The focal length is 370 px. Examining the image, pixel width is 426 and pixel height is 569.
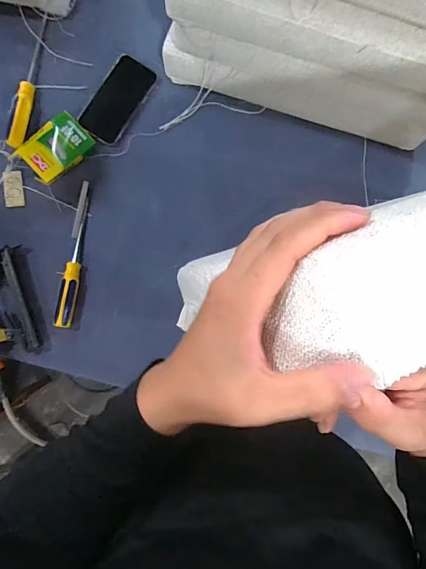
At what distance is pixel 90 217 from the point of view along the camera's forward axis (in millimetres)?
667

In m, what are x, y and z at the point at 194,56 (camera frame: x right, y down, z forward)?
(-0.032, -0.386, 0.630)

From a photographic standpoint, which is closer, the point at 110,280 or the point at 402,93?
the point at 402,93

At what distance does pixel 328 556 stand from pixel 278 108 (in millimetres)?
661

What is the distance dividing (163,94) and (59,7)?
25.0 cm

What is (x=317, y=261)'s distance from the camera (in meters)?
0.203

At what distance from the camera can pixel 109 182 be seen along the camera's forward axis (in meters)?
0.666

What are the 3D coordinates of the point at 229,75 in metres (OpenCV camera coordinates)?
(0.028, -0.354, 0.630)

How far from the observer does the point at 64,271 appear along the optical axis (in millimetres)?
646

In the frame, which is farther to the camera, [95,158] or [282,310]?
[95,158]

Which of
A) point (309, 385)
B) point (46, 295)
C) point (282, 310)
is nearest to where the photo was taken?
point (309, 385)

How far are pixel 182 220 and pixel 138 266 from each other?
124mm

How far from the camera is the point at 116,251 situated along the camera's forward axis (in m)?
0.681

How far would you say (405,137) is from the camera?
69.6cm

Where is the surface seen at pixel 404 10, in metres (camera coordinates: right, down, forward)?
(0.232, -0.332, 0.451)

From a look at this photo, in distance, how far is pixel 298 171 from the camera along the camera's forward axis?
74.4cm

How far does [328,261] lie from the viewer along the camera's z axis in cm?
20.0

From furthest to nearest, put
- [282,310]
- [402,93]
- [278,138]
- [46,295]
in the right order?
[278,138], [46,295], [402,93], [282,310]

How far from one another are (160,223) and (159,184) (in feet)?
0.236

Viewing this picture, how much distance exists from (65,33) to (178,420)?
76.8 cm

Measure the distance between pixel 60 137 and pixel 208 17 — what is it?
1.012 feet

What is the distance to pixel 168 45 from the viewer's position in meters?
0.641

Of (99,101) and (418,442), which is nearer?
(418,442)
